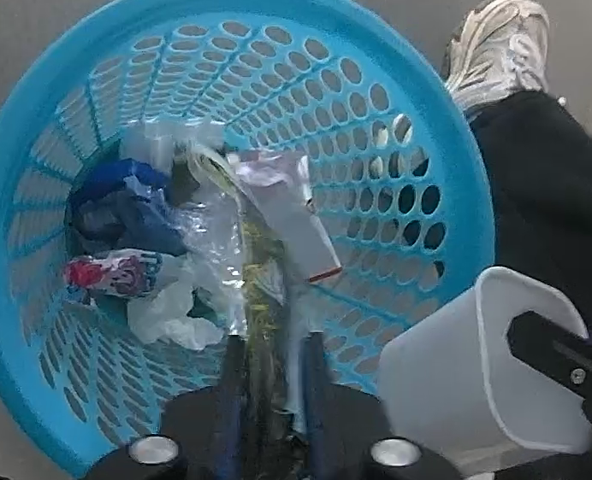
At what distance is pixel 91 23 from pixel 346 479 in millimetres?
203

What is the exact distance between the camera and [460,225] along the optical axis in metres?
0.297

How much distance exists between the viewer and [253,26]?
25.3 cm

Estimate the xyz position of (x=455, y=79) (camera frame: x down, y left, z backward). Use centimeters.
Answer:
(-16.5, -16.5, -50.8)

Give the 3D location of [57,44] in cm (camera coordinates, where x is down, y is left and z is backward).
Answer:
(-8.2, 10.0, -19.5)

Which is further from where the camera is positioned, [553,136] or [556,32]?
[556,32]

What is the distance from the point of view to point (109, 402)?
0.277 m

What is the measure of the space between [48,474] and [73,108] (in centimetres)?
37.5

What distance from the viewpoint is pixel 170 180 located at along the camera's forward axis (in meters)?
0.413

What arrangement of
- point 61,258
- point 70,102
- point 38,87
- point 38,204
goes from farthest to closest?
point 61,258
point 38,204
point 70,102
point 38,87

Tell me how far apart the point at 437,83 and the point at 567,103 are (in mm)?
536

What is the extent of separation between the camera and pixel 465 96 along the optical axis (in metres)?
0.473

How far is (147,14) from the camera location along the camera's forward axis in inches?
8.47

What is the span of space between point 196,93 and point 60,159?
11.7 centimetres

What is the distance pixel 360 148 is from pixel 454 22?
347 mm

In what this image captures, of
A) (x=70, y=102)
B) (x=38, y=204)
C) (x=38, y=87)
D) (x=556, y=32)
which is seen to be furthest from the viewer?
(x=556, y=32)

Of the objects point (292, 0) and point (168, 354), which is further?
point (168, 354)

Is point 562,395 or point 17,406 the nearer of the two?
point 562,395

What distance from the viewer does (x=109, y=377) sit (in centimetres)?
30.9

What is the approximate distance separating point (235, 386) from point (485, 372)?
8.6cm

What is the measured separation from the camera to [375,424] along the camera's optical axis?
92 mm

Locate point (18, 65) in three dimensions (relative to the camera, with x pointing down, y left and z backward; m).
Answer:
(-0.152, 0.240, -0.393)

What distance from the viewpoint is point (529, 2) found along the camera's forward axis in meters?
0.503
